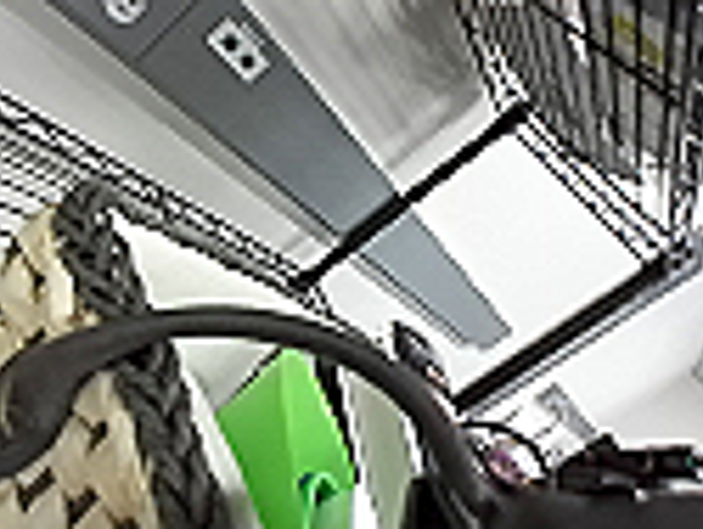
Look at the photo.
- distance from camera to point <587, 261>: 147 cm.
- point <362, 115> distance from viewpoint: 75 cm.
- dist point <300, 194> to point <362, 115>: 15 cm.
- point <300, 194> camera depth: 75 cm.
